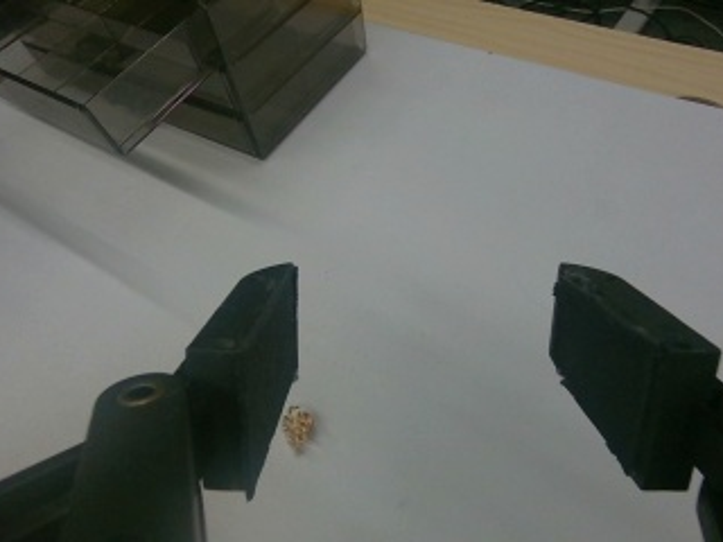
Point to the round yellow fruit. Not found.
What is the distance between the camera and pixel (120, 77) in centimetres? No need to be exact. 23
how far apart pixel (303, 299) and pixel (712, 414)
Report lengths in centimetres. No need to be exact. 21
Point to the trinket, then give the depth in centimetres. (303, 427), 22 cm
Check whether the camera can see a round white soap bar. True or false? False.
